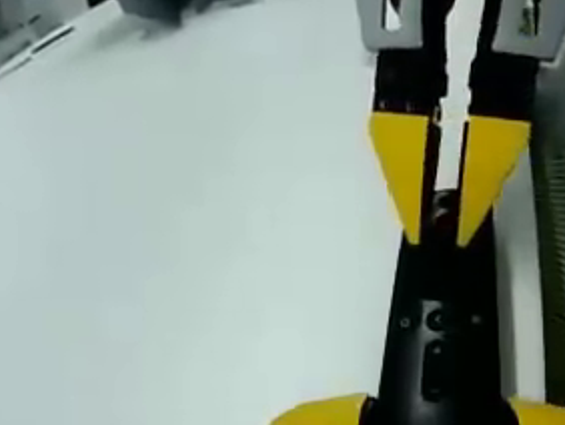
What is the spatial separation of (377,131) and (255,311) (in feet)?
0.283

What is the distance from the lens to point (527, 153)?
195 millimetres

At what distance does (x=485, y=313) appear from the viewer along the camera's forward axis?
0.122 metres

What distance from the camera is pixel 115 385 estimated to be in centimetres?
16.1

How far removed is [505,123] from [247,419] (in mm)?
133

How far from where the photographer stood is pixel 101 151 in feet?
1.043

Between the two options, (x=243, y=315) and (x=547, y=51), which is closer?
(x=547, y=51)

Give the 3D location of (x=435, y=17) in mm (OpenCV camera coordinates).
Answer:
(50, -70, 132)

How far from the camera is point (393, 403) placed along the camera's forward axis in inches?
4.19

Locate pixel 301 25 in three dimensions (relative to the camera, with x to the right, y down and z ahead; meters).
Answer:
(0.010, -0.200, 0.433)

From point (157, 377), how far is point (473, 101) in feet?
0.517

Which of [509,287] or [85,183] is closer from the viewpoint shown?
[509,287]

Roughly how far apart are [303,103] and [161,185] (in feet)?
0.369

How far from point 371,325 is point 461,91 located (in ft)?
0.616

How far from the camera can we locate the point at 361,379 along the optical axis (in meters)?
0.137

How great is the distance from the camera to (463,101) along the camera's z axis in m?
0.250

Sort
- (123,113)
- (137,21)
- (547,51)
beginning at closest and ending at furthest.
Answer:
1. (547,51)
2. (123,113)
3. (137,21)

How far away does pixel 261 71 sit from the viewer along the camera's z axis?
353 mm

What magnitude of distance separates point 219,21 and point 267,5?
7.0 cm

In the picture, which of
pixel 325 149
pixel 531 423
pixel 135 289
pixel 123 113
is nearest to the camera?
pixel 531 423

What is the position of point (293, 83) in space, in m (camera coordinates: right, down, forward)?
(0.005, -0.098, 0.321)

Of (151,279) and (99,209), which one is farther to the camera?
(99,209)

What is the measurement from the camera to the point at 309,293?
171mm
